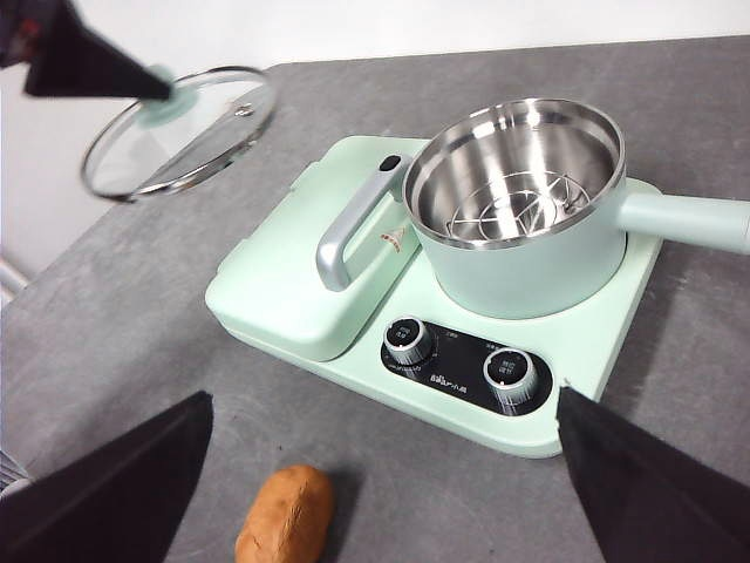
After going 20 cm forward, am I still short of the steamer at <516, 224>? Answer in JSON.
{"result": true}

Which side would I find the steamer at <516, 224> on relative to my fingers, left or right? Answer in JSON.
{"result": "right"}

